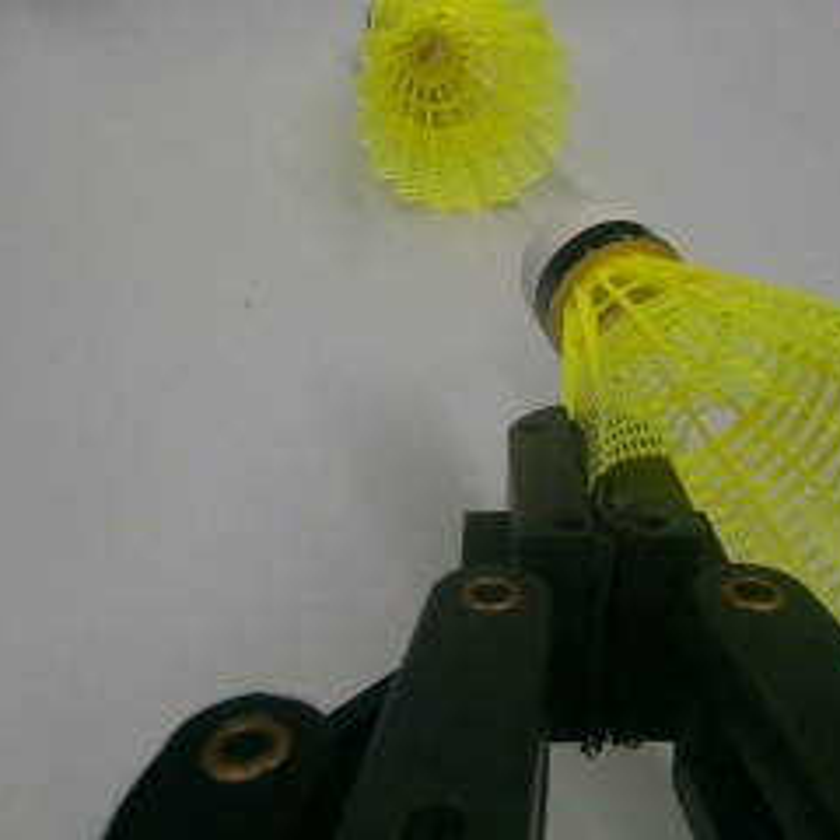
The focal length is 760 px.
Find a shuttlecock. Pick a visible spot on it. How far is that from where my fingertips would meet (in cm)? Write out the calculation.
Where the fingertips would meet: at (569, 478), depth ≈ 11.2 cm
Shuttlecock: at (463, 85), depth ≈ 24.5 cm
Ahead = object depth − fingertip depth = 24.5 − 11.2 = 13.3 cm
Right of the fingertips ≈ -2.3 cm
Down from the fingertips ≈ -11.7 cm
Distance = √(ahead² + right² + down²) = √(13.3² + (-2.3)² + (-11.7)²) = 17.9 cm
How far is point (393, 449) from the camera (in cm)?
18.3
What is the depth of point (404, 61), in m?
0.240
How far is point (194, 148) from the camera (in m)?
0.244
